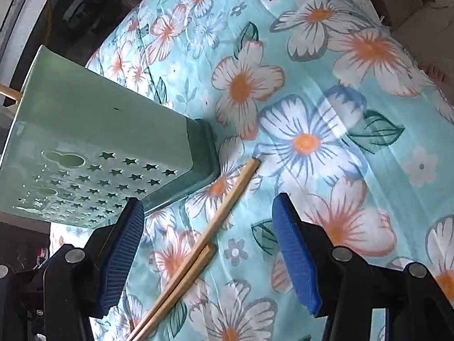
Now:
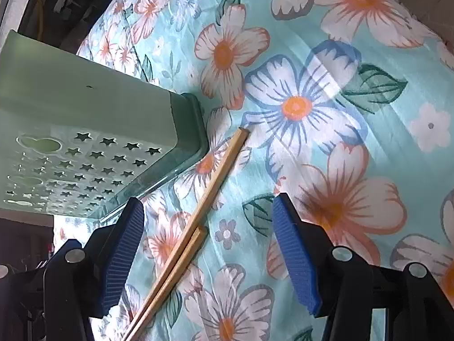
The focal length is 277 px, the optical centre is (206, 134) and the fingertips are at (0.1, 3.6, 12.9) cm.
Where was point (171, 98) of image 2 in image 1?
[187, 123]
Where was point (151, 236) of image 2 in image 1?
[158, 251]
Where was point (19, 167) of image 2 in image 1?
[37, 178]
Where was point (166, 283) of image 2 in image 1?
[171, 295]
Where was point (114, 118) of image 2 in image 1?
[136, 139]
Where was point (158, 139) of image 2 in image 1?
[175, 162]
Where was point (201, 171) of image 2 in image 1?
[213, 193]
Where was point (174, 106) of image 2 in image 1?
[189, 131]
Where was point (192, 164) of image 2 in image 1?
[203, 186]
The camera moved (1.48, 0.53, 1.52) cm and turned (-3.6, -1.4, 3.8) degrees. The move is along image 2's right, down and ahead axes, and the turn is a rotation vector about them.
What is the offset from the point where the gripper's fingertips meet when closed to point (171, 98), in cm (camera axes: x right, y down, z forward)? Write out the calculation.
In image 1: (187, 123)
Lens distortion: small
With the camera's turn undone = (187, 123) rotated by (3.6, 1.4, -3.8) degrees = (192, 107)
Parallax in x = 192 - 171 = 21 px
Pixels from centre = 192 - 206 = -14 px
Depth = (focal length * move right - pixels from centre * move ahead) / parallax = (277 * 1.48 - (-14) * 1.52) / 21 = (409.96 - (-21.28)) / 21 = 431.24 / 21 = 20.5 cm
Right of the camera = (x - centre x) * depth / focal length = (171 - 206) * 20.5 / 277 = -2.6 cm
Down from the camera = (y - centre y) * depth / focal length = (98 - 134) * 20.5 / 277 = -2.7 cm
From the fingertips = (right, down, depth) - fingertips = (-2.6, -2.7, 20.5) - (0.1, 3.6, 12.9) = (-2.7, -6.3, 7.6) cm
Would closing now pinch that exact spot? no
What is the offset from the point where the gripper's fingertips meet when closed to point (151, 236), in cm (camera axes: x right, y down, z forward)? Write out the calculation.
In image 1: (158, 251)
Lens distortion: significant, but it mostly cancels in the depth
With the camera's turn undone = (158, 251) rotated by (3.6, 1.4, -3.8) degrees = (173, 233)
Parallax in x = 173 - 151 = 22 px
Pixels from centre = 173 - 206 = -33 px
Depth = (focal length * move right - pixels from centre * move ahead) / parallax = (277 * 1.48 - (-33) * 1.52) / 22 = (409.96 - (-50.16)) / 22 = 460.12 / 22 = 20.9 cm
Right of the camera: about -4.4 cm
Down from the camera: about 8.2 cm
From the fingertips = (right, down, depth) - fingertips = (-4.4, 8.2, 20.9) - (0.1, 3.6, 12.9) = (-4.5, 4.6, 8.0) cm
Would closing now pinch that exact spot? no
